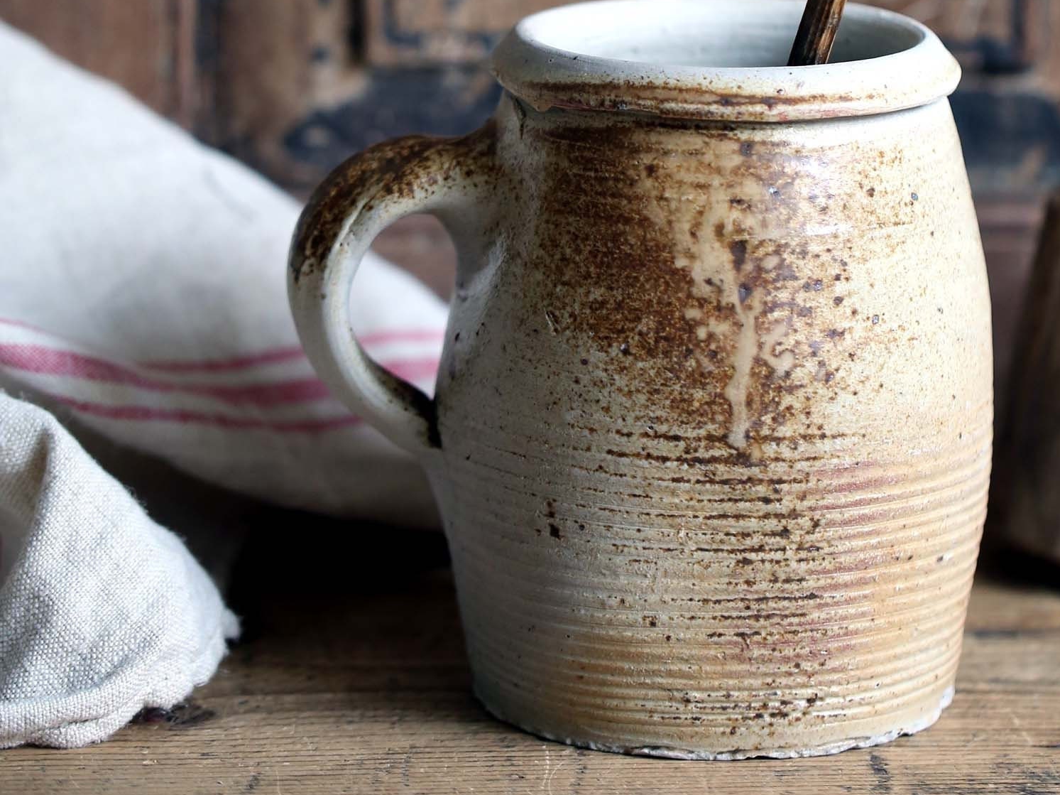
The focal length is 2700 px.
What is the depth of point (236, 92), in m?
0.844
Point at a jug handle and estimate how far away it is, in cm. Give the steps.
Pixel: (343, 251)
Opposite edges: (347, 403), (400, 138)
Size in pixels = sqrt((400 - 347)**2 + (403 - 138)**2) = 270 px
Actual size ~ 6.6 cm
Depth = focal length * actual size / size in pixels = 2700 * 6.6 / 270 = 66.0 cm
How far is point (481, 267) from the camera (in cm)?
65.9
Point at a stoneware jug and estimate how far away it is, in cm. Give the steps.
Pixel: (696, 374)
Opposite edges: (636, 2), (755, 752)
Size in pixels = sqrt((755 - 636)**2 + (752 - 2)**2) = 759 px
Actual size ~ 17.8 cm
Depth = focal length * actual size / size in pixels = 2700 * 17.8 / 759 = 63.3 cm
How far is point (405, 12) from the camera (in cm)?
84.0
